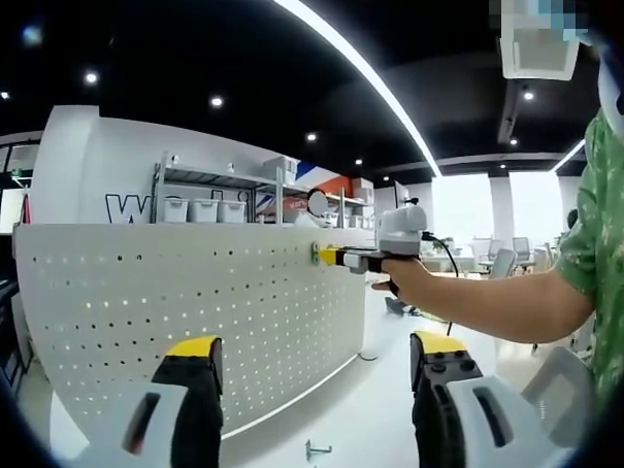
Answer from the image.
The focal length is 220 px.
Find the depth of the table seen at x=370, y=416. Report lengths in cm. No need to be exact. Number only.
30

Find the depth of the white pegboard seen at x=184, y=303. Report lengths in cm. No need to be exact. Number only.
23

Find the depth of the green hook seen at x=315, y=253. Report lengths in cm. No need to be exact. Number only.
42

Find the depth of the surface at x=323, y=349. Report lengths in cm. No need to be exact. Number only.
44

Find the depth of the surface at x=280, y=149. Report lengths in cm. No need to be exact. Number only.
359

Find the depth of the surface at x=156, y=144. Report lengths in cm. No need to be exact. Number only.
201

Pick the nearer of the surface at x=228, y=147 and the surface at x=134, y=157.
surface at x=134, y=157

